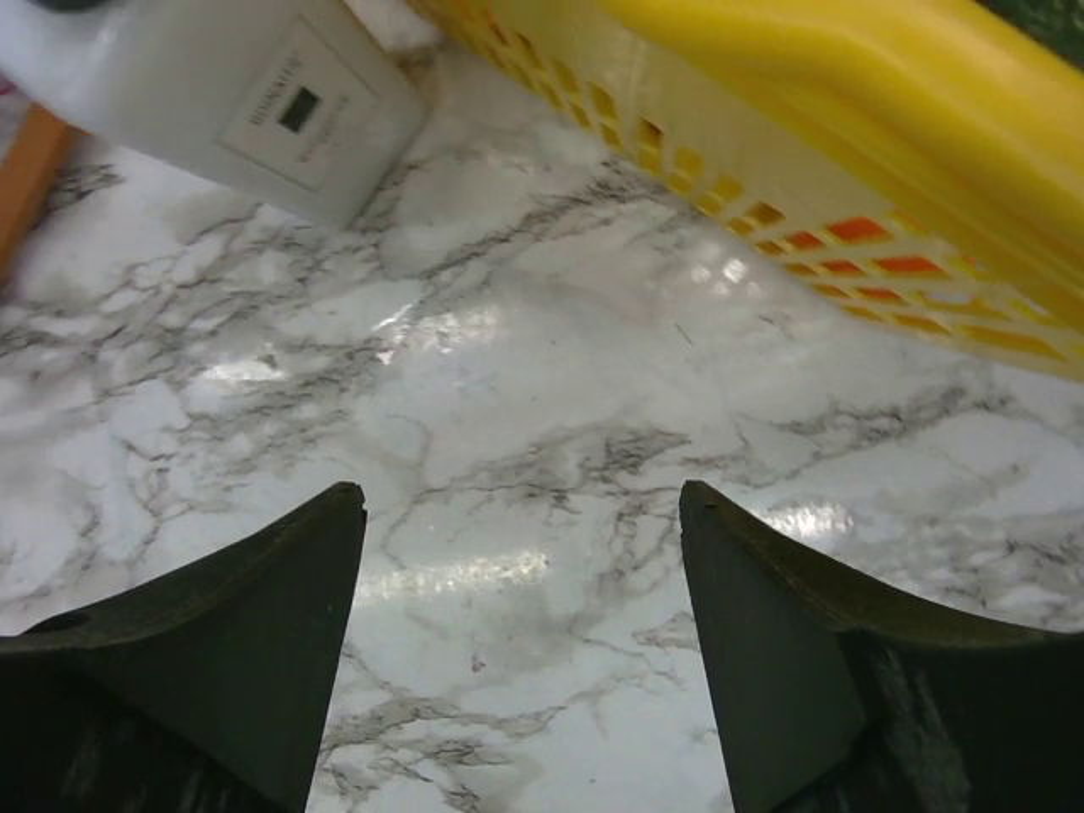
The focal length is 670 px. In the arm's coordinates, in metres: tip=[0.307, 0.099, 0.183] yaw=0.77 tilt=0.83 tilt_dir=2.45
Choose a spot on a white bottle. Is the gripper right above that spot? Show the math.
White bottle: pixel (254, 92)
Where the gripper would land: (576, 432)
Offset right in the image ~ -0.085 m
Offset up in the image ~ 0.113 m
Image right, in the arm's axes = (cos(yaw), sin(yaw)) = (cos(0.77), sin(0.77)) = (0.718, 0.696)
Image up, in the arm's axes = (-sin(yaw), cos(yaw)) = (-0.696, 0.718)
Move = offset right * image right + offset up * image up = -0.085 * (0.718, 0.696) + 0.113 * (-0.696, 0.718) = (-0.140, 0.022) m
Goal = tip + move = (0.307, 0.099) + (-0.140, 0.022) = (0.167, 0.121) m
Distance to move = sqrt((-0.140)**2 + 0.022**2) = 0.142 m
Lined up (within 0.02 m)? 0.142 >= 0.02, so no
